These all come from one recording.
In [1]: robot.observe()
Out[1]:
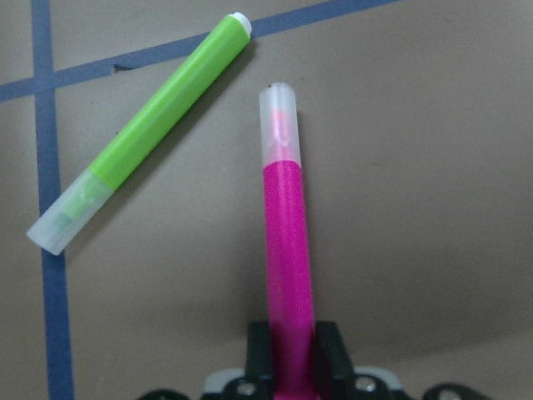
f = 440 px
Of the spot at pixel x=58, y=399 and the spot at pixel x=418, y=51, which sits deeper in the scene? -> the spot at pixel x=418, y=51
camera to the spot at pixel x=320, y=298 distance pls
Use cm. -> about 17.1 centimetres
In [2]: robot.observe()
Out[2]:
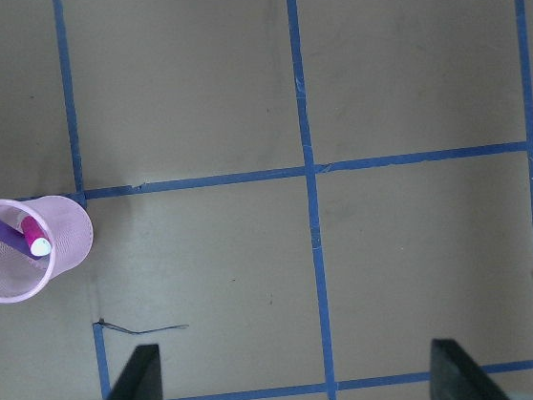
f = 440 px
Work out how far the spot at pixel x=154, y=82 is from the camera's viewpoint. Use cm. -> about 46.6 centimetres
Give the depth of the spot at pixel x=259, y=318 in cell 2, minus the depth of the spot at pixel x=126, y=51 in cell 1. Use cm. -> 26.9 centimetres
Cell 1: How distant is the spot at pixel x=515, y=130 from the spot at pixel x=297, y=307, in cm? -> about 11.8 centimetres
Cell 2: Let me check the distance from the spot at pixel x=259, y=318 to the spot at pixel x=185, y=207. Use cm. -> about 14.6 centimetres
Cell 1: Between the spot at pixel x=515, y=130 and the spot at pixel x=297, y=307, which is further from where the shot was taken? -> the spot at pixel x=515, y=130
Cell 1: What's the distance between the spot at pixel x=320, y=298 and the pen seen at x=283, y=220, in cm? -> about 3.4 centimetres
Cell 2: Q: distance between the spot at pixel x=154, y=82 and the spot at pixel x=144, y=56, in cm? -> about 2.9 centimetres
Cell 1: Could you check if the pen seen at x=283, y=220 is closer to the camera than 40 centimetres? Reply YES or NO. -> YES
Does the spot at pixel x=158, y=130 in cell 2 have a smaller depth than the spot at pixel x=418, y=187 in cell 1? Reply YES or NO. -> NO
